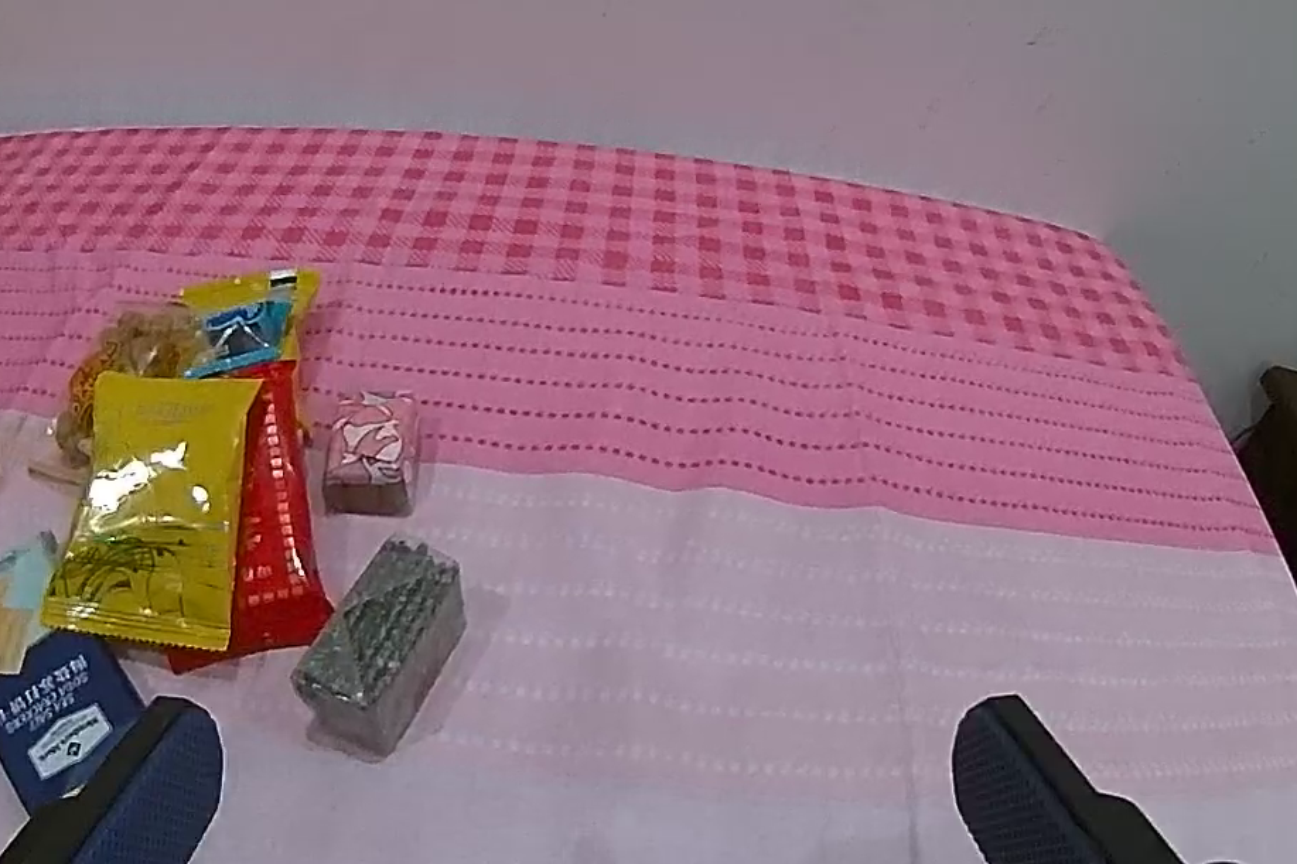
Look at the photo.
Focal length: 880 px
Operator: In this photo, which way should my eyes move to go from the pink-wrapped sweet at (375, 426) to the yellow pouch at (147, 566), left or right?
Robot: Left.
Operator: A curtain drawn across the picture starting from the left side would cover which first, the pink-wrapped sweet at (375, 426) or the yellow pouch at (147, 566)?
Robot: The yellow pouch.
Operator: In pixel coordinates where y counts downward from the top row, which of the pink-wrapped sweet at (375, 426) or the red pouch at (280, 604) has the smaller y value?
Robot: The pink-wrapped sweet.
